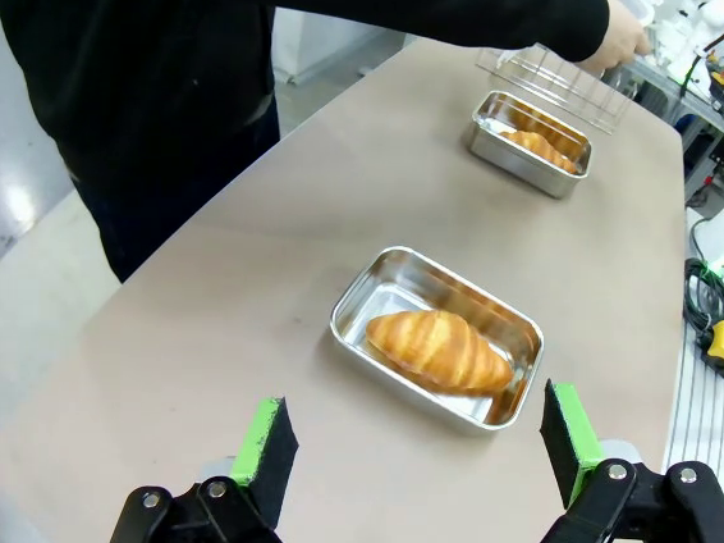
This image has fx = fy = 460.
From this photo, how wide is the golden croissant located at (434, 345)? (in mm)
74 millimetres
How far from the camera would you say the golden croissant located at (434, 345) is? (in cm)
42.1 centimetres
